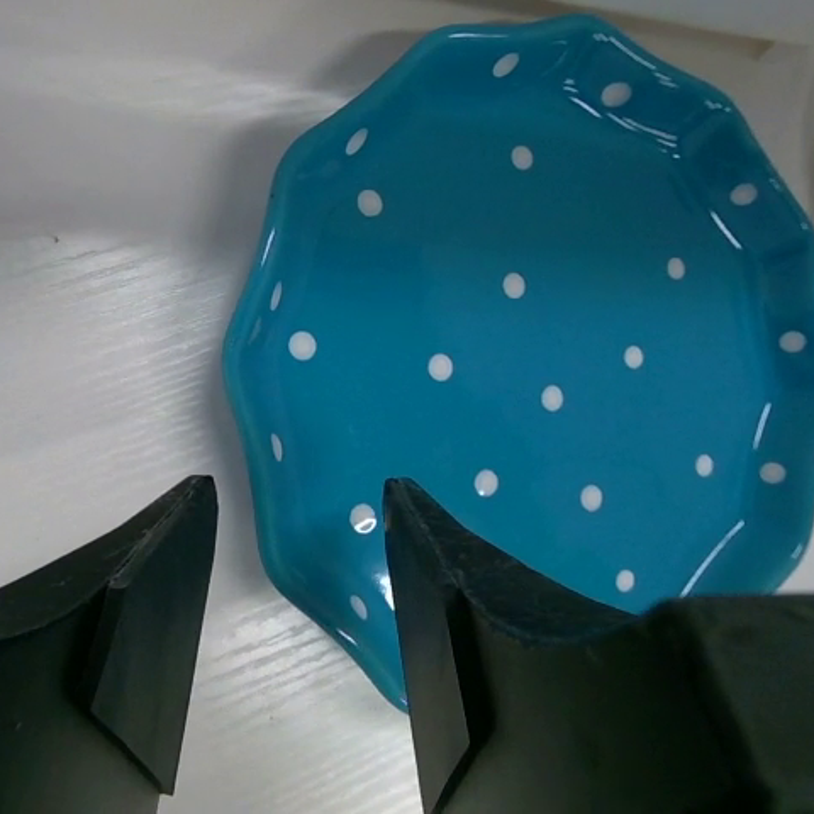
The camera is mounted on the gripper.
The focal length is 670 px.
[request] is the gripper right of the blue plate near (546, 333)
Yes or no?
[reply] no
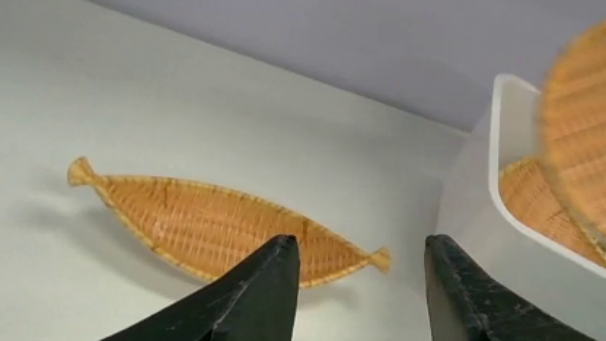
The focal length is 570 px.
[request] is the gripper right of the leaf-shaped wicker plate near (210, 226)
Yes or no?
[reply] yes
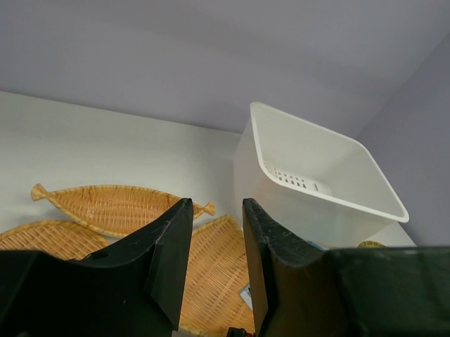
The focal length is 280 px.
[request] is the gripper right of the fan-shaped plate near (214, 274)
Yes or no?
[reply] yes
